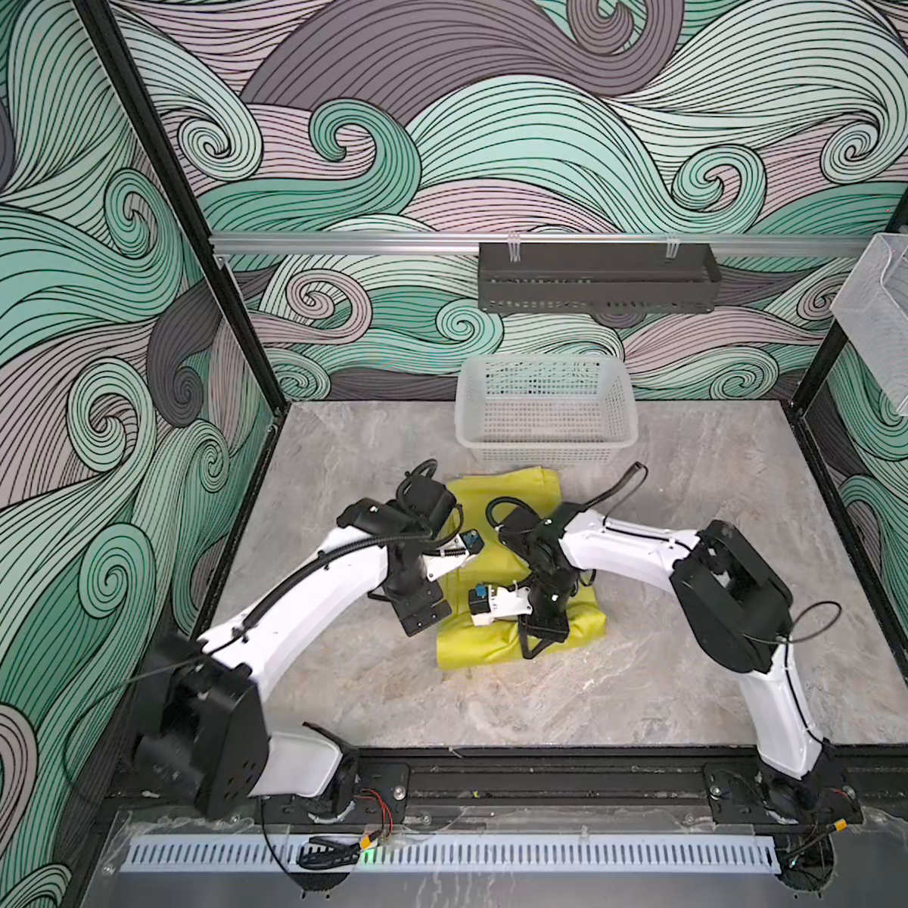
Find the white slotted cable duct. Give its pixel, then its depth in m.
(141, 853), 0.710 m
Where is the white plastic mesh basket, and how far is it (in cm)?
(576, 406), 121.5 cm
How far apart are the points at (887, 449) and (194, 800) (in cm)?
112.7
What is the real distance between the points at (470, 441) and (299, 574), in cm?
56.8
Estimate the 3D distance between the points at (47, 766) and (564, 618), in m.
0.664
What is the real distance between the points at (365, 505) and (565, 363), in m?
0.707
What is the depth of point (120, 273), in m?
0.784
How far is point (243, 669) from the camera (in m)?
0.428
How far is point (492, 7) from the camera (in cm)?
72.6
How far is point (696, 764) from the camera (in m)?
0.788
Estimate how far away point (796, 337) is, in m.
1.155
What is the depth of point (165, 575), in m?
0.881
